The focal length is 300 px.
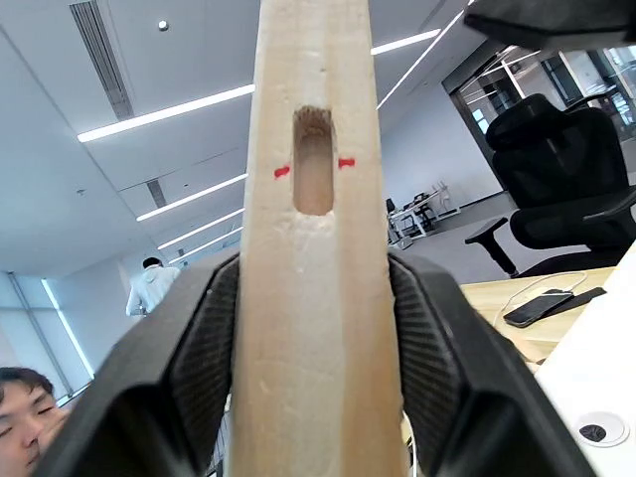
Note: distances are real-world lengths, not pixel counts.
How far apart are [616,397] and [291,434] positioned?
1.804 feet

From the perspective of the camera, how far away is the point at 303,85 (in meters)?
0.091

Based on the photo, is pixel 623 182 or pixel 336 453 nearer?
pixel 336 453

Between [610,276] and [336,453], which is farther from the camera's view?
[610,276]

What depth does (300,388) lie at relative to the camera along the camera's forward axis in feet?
0.222

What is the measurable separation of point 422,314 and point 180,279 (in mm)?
54

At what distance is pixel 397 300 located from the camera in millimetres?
75

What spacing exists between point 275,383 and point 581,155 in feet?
4.974

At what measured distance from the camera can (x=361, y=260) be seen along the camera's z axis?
0.076 m

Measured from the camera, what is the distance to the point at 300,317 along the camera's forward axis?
0.072 metres

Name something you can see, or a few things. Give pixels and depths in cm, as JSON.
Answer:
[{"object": "leg", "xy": [315, 298], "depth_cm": 7.3}]

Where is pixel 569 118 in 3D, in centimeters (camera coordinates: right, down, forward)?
(94.4, -47.2, 111.2)

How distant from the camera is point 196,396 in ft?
0.193

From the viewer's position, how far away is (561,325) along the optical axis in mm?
607

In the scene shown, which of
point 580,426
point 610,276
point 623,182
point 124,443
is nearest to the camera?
point 124,443

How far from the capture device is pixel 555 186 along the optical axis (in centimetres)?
127.6

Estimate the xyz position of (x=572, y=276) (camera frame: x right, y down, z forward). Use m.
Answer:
(0.634, 0.076, 0.742)

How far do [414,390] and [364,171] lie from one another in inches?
2.18
